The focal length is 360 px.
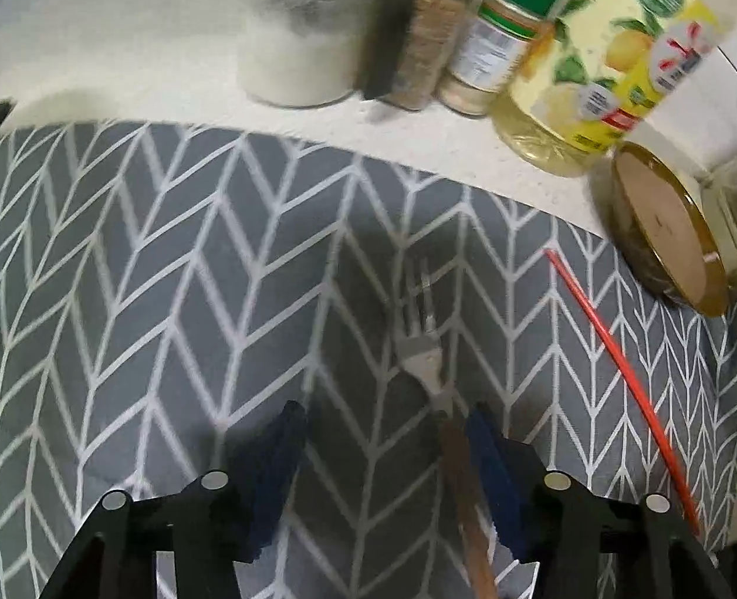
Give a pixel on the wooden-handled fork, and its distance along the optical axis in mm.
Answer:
[435, 391], 140 mm

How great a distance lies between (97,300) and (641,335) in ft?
0.96

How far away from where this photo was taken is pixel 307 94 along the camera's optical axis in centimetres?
17.9

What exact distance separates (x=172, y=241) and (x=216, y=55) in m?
0.15

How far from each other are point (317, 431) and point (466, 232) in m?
0.12

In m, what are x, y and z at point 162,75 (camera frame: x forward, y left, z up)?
(0.172, 0.134, 0.145)

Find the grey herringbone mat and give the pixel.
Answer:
(165,273)

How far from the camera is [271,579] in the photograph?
0.10 m

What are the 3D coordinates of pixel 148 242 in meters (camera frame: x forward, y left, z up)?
(0.133, 0.094, 0.026)

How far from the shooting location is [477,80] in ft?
0.62

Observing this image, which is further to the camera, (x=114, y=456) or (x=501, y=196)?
(x=501, y=196)

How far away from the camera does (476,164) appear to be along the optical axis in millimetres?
199

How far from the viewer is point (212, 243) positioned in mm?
140

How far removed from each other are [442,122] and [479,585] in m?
0.25

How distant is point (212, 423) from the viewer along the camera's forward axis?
4.59 inches

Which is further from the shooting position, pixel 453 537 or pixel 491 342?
pixel 491 342

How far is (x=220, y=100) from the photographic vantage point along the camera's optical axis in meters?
0.17

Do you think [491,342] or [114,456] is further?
[491,342]

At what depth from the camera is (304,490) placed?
0.12 meters
